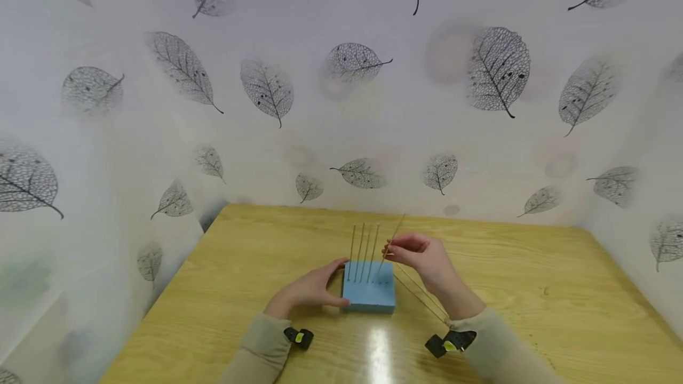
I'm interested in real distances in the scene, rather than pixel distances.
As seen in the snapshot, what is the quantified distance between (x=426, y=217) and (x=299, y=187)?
36.0 centimetres

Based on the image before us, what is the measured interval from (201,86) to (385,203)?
0.518m

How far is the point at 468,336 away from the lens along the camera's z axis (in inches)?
13.82

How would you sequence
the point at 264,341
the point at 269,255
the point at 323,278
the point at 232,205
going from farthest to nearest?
1. the point at 232,205
2. the point at 269,255
3. the point at 323,278
4. the point at 264,341

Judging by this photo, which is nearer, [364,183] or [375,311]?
[375,311]

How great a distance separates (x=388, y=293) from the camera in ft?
1.584

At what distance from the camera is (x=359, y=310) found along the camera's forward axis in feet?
1.638

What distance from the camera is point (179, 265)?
584 mm

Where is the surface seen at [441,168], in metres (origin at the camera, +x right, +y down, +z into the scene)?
(0.232, -0.060, 0.586)

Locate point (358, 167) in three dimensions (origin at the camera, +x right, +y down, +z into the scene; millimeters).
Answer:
(39, -65, 609)

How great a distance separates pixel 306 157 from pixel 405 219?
0.327 meters

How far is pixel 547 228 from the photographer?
64.5 cm

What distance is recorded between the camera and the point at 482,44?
1.334 ft

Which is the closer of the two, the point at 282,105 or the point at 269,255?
the point at 282,105

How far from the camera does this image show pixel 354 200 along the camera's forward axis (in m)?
0.685

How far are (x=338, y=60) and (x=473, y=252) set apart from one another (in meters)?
0.548

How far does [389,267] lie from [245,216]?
42.2 cm

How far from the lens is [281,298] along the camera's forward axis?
1.420 ft

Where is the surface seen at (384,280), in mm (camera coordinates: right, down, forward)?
(84, 196, 504)

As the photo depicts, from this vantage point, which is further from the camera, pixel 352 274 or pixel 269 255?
pixel 269 255

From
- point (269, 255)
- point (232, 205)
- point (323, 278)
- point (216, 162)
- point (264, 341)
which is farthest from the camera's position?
point (232, 205)

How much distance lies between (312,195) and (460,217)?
1.339 feet

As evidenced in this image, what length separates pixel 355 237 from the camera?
2.087 ft
